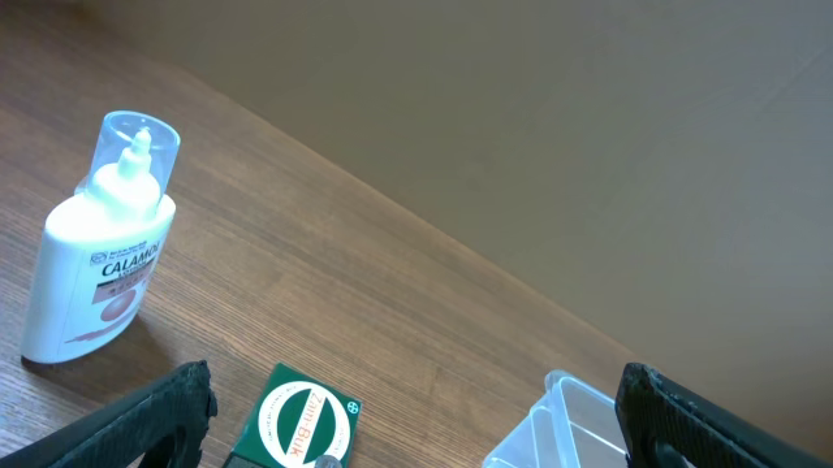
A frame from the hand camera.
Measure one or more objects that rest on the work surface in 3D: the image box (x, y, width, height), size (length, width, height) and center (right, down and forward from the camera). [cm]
- white lotion bottle: [21, 110, 159, 253]; [4.6, 3.7, 13.0]; [-15.3, 1.1, 20.7] cm

